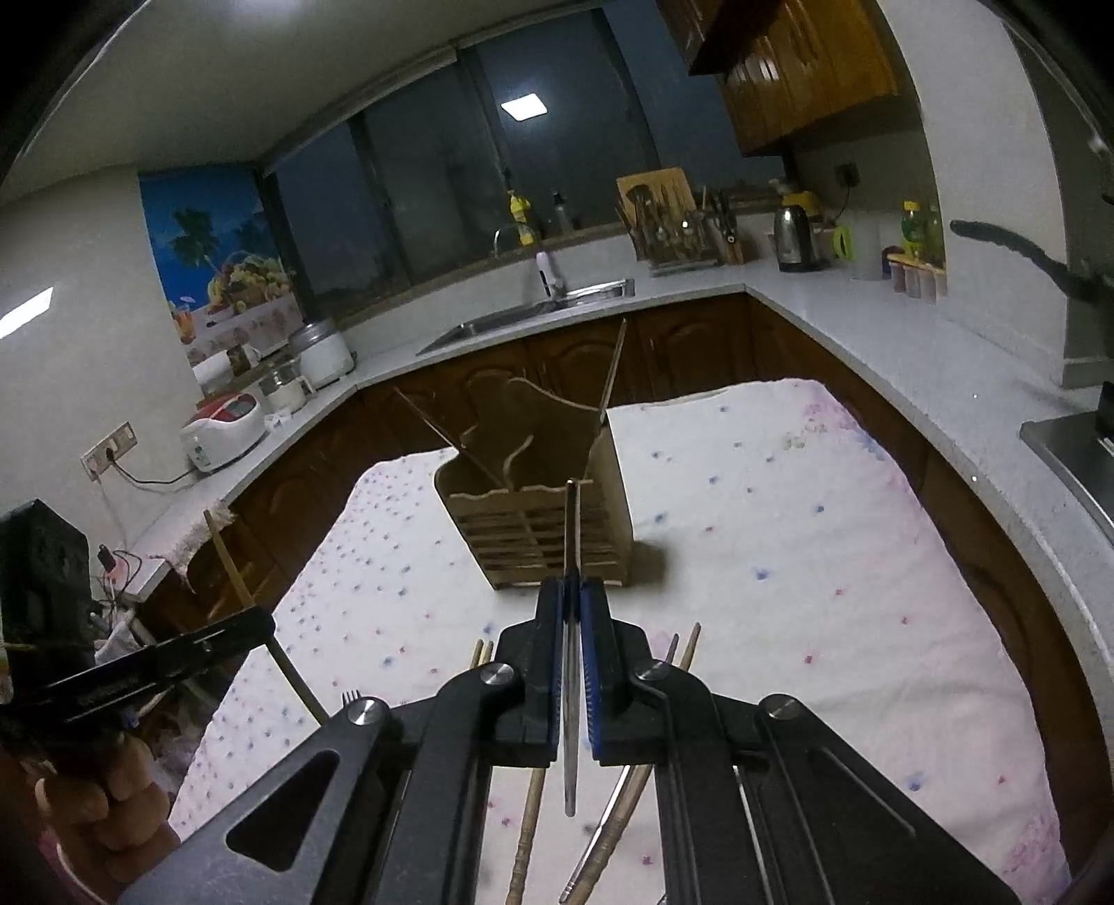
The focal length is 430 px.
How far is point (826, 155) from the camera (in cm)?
110.1
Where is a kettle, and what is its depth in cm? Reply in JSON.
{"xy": [794, 243], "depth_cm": 106.6}
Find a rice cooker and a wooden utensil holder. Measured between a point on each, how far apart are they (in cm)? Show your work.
Rice cooker: pixel (322, 353), depth ≈ 164.3 cm
Wooden utensil holder: pixel (531, 438), depth ≈ 38.7 cm
Gap across the image ≈ 117.5 cm
Depth gap = 164.3 - 38.7 = 125.6 cm
Distance = √(gap across the image² + depth gap²) = √(117.5² + 125.6²) = 172.0 cm
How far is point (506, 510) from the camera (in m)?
0.364
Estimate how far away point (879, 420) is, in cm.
50.3
